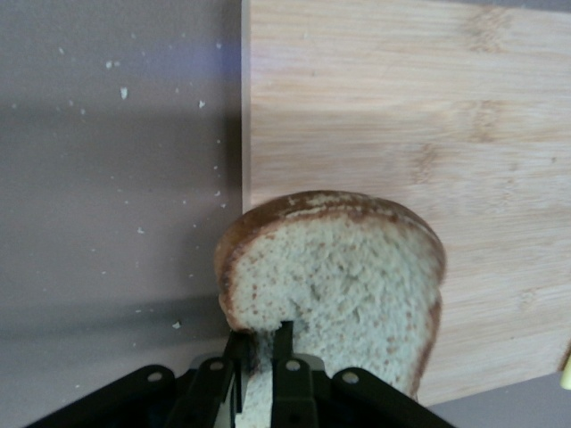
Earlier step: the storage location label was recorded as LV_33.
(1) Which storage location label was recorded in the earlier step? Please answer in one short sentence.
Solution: The recorded storage location label was LV_33.
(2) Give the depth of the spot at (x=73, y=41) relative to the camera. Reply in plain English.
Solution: In this image, the depth of the spot at (x=73, y=41) is roughly 11.7 centimeters.
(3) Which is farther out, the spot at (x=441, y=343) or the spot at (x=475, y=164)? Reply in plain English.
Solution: As for the spot at (x=441, y=343) and the spot at (x=475, y=164), the farther away is the spot at (x=441, y=343).
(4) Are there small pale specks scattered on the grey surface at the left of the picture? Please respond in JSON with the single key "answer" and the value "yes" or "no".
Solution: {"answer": "yes"}
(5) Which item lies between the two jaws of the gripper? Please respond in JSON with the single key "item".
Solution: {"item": "slice of bread"}
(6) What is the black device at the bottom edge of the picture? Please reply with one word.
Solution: Gripper
